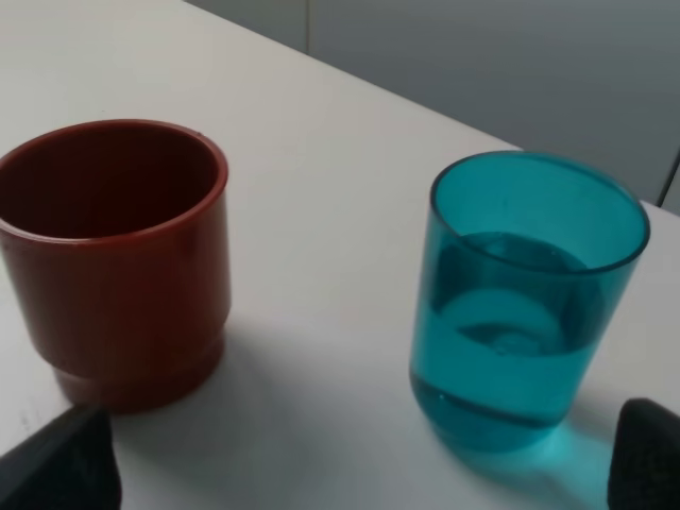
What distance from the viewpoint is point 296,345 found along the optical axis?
29.9cm

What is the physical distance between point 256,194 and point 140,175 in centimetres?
13.2

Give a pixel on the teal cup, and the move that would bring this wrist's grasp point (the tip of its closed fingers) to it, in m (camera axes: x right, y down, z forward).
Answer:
(528, 299), offset (0.056, -0.017, 0.083)

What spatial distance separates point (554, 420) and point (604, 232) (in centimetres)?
7.5

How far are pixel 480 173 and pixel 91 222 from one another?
15.6 centimetres

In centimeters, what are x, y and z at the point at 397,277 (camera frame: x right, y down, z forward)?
(2.9, 1.1, 34.1)

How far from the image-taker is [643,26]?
0.484 meters

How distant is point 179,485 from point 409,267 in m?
0.164

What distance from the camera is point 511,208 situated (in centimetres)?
25.5

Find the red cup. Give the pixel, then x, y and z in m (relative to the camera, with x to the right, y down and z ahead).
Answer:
[115,260], at (-0.069, 0.001, 0.198)

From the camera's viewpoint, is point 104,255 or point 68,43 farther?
point 68,43

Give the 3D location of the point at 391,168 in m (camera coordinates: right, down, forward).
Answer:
(0.032, -0.058, 0.423)

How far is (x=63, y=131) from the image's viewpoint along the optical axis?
0.239m

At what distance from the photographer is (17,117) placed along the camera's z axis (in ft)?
1.480

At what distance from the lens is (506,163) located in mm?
242

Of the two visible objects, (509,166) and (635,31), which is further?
(635,31)

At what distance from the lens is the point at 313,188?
0.400 m

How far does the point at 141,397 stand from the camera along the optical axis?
0.821ft

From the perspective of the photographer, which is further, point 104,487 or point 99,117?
point 99,117
